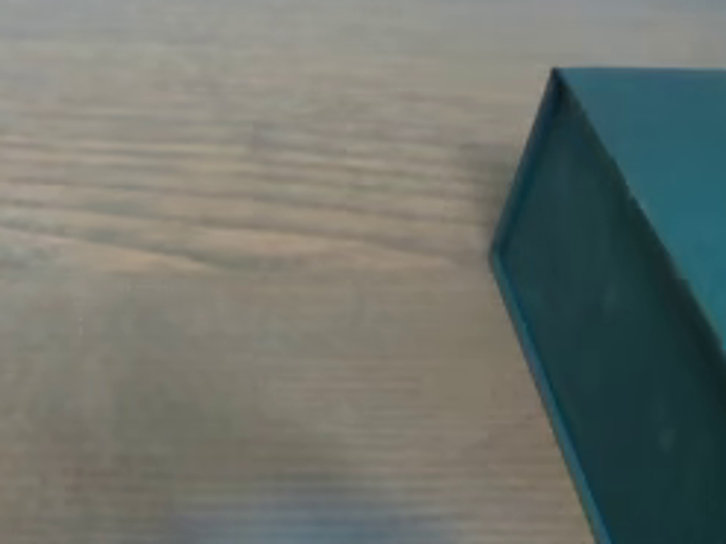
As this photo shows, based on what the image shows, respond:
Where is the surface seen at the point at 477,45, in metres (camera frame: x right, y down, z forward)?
(0.052, -0.107, 0.455)

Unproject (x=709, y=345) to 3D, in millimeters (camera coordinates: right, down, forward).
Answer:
(76, 16, 222)

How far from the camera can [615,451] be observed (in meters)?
0.264

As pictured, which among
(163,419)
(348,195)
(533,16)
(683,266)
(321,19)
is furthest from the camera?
(533,16)

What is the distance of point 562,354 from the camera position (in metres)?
0.292

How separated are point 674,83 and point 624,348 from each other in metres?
0.087

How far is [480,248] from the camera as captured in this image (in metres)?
0.354

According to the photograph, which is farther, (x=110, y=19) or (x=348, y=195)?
(x=110, y=19)

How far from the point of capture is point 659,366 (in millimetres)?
242

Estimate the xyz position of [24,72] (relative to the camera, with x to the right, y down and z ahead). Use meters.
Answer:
(-0.142, -0.084, 0.385)

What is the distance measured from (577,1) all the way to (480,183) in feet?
0.560

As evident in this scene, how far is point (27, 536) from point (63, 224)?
0.120 metres

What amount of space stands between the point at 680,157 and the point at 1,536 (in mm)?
207

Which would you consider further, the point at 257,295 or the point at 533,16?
the point at 533,16

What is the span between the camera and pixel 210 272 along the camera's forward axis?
323 mm

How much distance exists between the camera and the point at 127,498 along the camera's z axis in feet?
0.844

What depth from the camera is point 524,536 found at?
27.2 cm

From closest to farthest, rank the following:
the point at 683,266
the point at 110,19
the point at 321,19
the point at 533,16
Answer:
the point at 683,266
the point at 110,19
the point at 321,19
the point at 533,16

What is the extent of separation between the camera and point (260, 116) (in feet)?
1.275

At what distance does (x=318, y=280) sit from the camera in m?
0.328

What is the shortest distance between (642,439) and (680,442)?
0.018m

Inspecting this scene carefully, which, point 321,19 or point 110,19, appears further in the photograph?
point 321,19

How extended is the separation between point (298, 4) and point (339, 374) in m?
0.225
